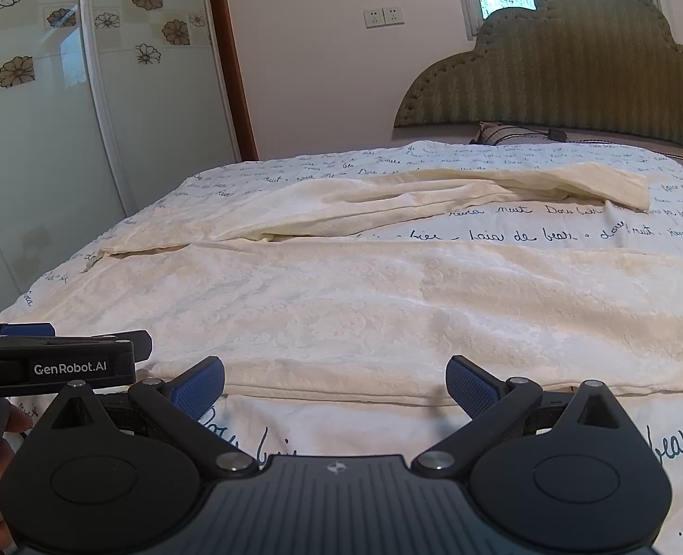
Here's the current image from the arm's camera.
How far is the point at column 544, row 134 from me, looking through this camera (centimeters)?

105.5 centimeters.

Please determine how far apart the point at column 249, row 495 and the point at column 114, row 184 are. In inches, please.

46.2 inches.

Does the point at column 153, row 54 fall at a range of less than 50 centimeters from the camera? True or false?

False.

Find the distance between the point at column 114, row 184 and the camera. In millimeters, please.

915 millimeters.

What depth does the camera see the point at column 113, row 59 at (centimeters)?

81.6 centimeters.

